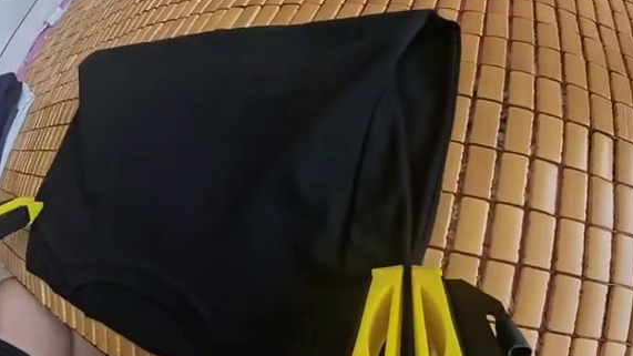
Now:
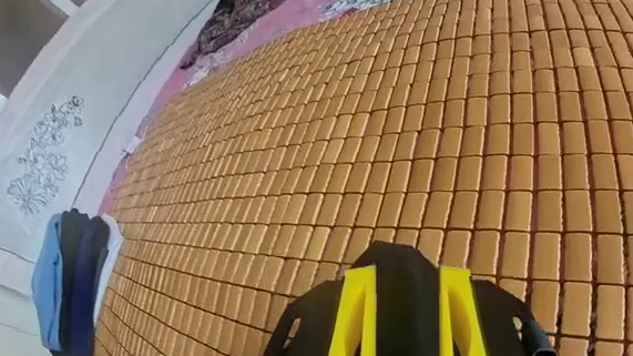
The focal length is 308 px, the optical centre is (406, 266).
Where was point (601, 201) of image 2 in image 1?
[518, 23]
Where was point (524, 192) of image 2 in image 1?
[452, 9]
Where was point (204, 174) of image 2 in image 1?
[135, 12]
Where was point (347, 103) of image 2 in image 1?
out of view
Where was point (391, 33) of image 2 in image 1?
out of view
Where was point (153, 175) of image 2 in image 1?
[76, 31]
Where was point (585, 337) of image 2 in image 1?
[499, 104]
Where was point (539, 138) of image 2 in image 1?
out of view
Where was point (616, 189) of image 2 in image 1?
[532, 19]
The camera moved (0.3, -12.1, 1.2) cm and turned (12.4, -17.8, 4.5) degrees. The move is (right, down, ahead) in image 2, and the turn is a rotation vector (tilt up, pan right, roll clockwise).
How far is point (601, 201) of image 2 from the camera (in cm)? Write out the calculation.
In image 1: (518, 23)
Lens distortion: too large to triangulate
Depth by eye: about 19.3 cm
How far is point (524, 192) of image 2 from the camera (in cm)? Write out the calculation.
In image 1: (452, 9)
Lens distortion: too large to triangulate
Depth by eye: about 22.1 cm
